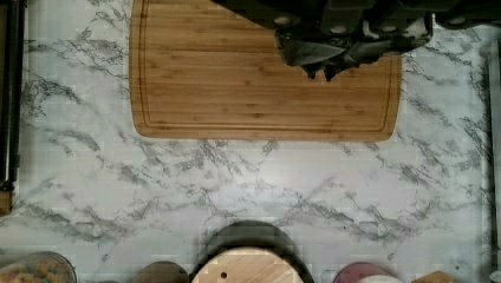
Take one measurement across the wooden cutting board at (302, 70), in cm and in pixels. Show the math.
Real size: about 41.8 cm
Endpoints: (130, 68), (400, 72)
Size in pixels = sqrt((400 - 130)^2 + (72 - 68)^2) = 270 px
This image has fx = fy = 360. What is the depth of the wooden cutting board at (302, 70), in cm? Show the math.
Depth = focal length * real size / size in pixels = 360 * 41.8 / 270 = 55.7 cm
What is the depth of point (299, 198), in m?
0.572
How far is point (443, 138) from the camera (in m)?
0.584
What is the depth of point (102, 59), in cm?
58.1
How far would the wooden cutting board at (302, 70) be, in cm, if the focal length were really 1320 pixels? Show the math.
Depth = focal length * real size / size in pixels = 1320 * 41.8 / 270 = 204.4 cm
